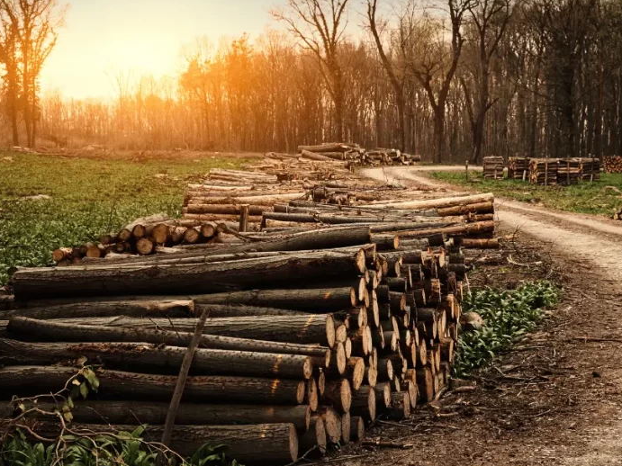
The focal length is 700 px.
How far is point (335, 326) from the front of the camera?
6006 mm

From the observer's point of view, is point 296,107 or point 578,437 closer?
point 578,437

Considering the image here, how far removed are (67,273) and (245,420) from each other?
8.70 feet

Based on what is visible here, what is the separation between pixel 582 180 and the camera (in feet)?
111

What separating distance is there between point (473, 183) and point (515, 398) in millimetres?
25487

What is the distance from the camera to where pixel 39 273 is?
7149 millimetres

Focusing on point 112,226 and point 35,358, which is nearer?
point 35,358

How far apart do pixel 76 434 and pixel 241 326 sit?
158 centimetres

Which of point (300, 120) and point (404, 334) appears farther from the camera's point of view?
point (300, 120)

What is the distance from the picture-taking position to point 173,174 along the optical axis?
36005 mm

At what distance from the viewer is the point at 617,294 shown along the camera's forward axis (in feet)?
36.0

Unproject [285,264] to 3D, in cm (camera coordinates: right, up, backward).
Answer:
(-23, -29, -657)

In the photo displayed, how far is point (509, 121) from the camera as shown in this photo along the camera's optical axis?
6914 centimetres

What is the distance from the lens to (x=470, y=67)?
60.5 metres

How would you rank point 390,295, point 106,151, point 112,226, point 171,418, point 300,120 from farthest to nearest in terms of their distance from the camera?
point 300,120 > point 106,151 > point 112,226 > point 390,295 > point 171,418

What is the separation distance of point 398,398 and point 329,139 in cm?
6309

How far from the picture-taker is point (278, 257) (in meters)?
6.67

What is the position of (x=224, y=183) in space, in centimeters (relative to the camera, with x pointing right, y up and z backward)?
(-243, 139, -1991)

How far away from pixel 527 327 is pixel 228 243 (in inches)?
172

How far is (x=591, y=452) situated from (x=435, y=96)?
2524 inches

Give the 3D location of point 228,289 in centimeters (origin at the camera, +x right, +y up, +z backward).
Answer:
(-79, -54, -678)

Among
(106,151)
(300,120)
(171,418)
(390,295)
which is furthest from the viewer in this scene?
(300,120)

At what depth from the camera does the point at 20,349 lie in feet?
20.3
